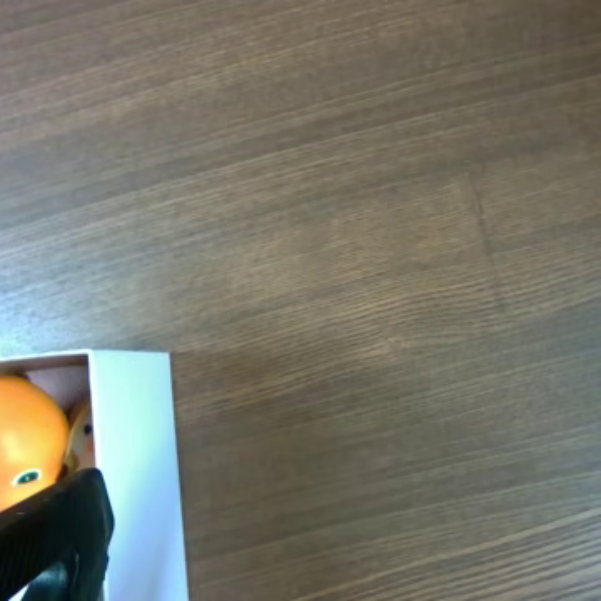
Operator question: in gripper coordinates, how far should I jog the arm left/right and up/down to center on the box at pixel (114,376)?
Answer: 13.1 centimeters left / 7.2 centimeters down
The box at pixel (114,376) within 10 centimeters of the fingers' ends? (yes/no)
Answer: No
